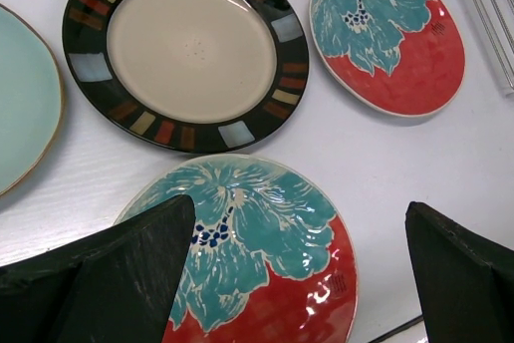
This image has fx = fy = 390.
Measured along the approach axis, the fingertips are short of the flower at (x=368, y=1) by 380 millimeters.
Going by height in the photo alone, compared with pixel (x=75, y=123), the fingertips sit lower.
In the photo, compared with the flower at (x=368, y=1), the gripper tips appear lower.
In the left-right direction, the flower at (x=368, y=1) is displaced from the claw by 70 millimeters to the right.
